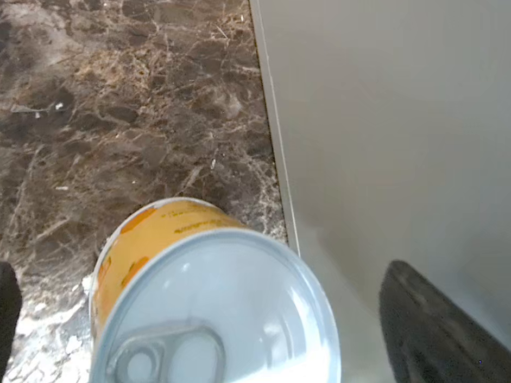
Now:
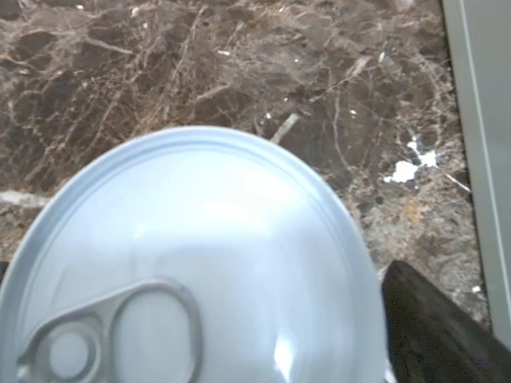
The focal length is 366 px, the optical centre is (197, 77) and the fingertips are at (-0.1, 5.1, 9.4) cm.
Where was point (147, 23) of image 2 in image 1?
out of view
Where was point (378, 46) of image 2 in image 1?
[210, 154]
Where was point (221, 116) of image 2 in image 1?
[62, 250]
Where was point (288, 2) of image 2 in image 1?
[123, 127]
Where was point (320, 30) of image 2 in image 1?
[155, 149]
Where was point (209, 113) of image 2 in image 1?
[50, 249]
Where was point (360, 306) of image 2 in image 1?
out of view
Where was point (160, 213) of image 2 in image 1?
out of view
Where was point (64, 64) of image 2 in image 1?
out of view
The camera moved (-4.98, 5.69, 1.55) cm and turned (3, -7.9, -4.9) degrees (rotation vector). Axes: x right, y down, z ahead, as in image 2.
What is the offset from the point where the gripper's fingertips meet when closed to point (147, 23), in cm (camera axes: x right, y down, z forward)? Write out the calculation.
Same point in image 1: out of view, so can't triangulate
Estimated depth: about 14.1 cm
Right of the camera = (x - centre x) * depth / focal length = (147 - 197) * 14.1 / 366 = -1.9 cm
Down from the camera = (y - centre y) * depth / focal length = (23 - 77) * 14.1 / 366 = -2.1 cm
Offset = (right, down, depth) - fingertips = (-1.9, -2.1, 14.1) - (-0.1, 5.1, 9.4) = (-1.8, -7.2, 4.7) cm
Is that point where the fingertips would close? no
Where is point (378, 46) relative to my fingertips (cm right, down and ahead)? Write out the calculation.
Same point in image 1: (210, 154)
Lens distortion: small
Without the rotation = (210, 154) rotated by (-3, 7.9, 4.9) degrees = (254, 178)
Shift in y = 178 - 46 = 132 px
Pixels from centre = 178 - 77 = 101 px
Depth = (focal length * move down - pixels from centre * move ahead) / shift = (366 * 5.69 - 101 * 1.55) / 132 = (2082.54 - 156.55) / 132 = 1925.99 / 132 = 14.6 cm
Right of the camera = (x - centre x) * depth / focal length = (378 - 197) * 14.6 / 366 = 7.2 cm
Down from the camera = (y - centre y) * depth / focal length = (46 - 77) * 14.6 / 366 = -1.2 cm
Offset = (right, down, depth) - fingertips = (7.2, -1.2, 14.6) - (-0.1, 5.1, 9.4) = (7.3, -6.3, 5.2) cm
Is that point where the fingertips would close? no
